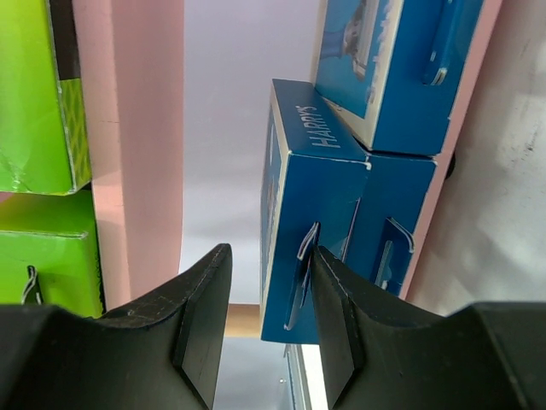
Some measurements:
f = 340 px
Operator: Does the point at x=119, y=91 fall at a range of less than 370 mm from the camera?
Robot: yes
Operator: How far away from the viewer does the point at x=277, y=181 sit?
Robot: approximately 159 mm
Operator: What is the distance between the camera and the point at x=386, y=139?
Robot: approximately 149 mm
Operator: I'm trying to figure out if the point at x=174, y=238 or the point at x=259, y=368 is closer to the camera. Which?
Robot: the point at x=174, y=238
